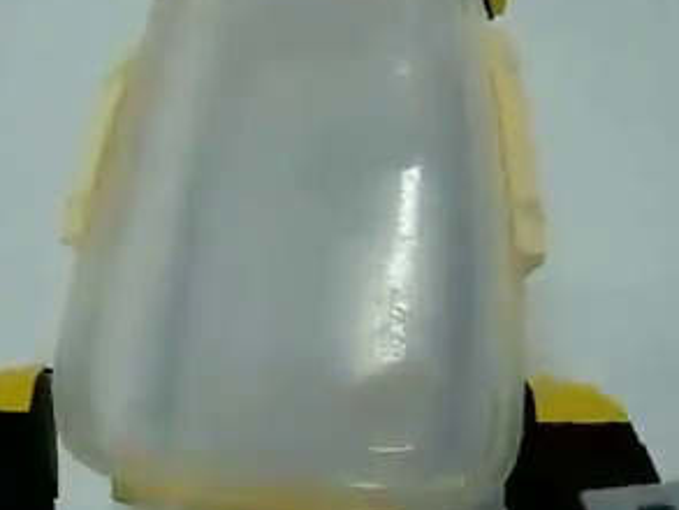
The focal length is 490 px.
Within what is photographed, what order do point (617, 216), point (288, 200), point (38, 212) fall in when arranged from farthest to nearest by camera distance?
point (38, 212)
point (617, 216)
point (288, 200)

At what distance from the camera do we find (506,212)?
10.7cm

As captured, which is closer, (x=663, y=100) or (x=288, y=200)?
(x=288, y=200)

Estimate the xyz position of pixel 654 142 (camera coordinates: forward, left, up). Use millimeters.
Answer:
(182, -142, 41)

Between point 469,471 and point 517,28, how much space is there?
0.644 ft

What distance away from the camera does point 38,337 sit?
0.18 m

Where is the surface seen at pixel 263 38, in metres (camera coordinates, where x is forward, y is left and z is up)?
(0.130, 0.022, 0.062)

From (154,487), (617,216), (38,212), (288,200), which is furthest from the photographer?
(38,212)

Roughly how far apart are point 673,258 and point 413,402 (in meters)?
0.14

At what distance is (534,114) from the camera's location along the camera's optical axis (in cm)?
19.2

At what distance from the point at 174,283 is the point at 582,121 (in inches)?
6.91

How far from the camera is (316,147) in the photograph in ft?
0.39

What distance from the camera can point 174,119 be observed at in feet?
0.40

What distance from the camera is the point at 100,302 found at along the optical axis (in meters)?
0.11

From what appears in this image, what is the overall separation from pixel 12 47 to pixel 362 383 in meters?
0.29

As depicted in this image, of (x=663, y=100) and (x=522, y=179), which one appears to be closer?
(x=522, y=179)

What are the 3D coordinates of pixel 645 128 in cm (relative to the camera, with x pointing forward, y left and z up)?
(18.4, -13.9, 4.8)

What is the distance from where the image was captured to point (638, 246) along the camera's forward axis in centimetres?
17.1

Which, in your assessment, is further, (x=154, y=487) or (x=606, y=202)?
(x=606, y=202)

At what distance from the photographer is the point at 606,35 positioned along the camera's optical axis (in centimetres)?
20.0

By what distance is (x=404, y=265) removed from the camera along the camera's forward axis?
0.11m

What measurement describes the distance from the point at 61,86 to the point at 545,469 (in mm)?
269
